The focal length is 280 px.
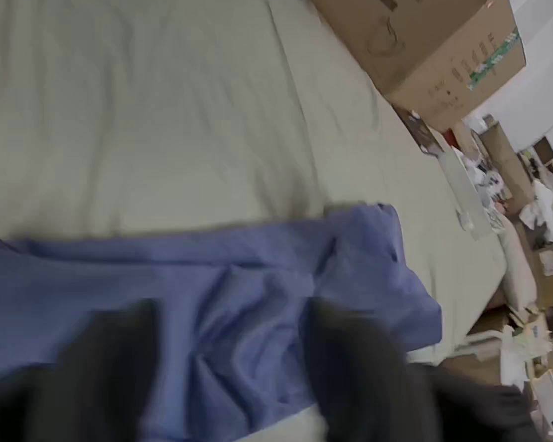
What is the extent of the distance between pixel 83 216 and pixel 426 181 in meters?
0.661

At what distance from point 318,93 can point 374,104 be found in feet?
0.801

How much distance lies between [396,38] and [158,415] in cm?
92.6

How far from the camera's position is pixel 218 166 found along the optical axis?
0.856 feet

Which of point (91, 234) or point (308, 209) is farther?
point (308, 209)

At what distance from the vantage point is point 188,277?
19.6 centimetres

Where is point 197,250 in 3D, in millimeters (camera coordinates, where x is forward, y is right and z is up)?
(213, -60, -24)

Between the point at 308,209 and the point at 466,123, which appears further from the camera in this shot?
the point at 466,123

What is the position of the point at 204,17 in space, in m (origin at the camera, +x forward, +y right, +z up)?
(0.376, -0.110, 0.337)

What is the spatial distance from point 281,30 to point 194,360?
0.617 meters

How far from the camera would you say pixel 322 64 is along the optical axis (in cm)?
55.2

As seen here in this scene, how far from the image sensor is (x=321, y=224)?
30.5 cm

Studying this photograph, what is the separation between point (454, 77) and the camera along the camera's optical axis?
2.274 feet

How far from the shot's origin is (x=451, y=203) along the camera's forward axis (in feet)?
2.193

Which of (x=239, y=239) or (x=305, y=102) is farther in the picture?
(x=305, y=102)

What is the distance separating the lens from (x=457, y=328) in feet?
1.406

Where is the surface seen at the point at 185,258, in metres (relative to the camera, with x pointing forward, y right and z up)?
(0.204, -0.068, -0.029)

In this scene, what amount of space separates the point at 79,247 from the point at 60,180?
5.6 centimetres

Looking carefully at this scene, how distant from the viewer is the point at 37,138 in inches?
6.36

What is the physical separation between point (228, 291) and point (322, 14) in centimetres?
105.6

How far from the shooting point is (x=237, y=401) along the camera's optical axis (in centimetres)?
17.8

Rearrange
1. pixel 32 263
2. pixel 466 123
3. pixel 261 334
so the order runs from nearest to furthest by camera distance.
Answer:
1. pixel 32 263
2. pixel 261 334
3. pixel 466 123

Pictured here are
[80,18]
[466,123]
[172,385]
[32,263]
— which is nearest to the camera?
[32,263]
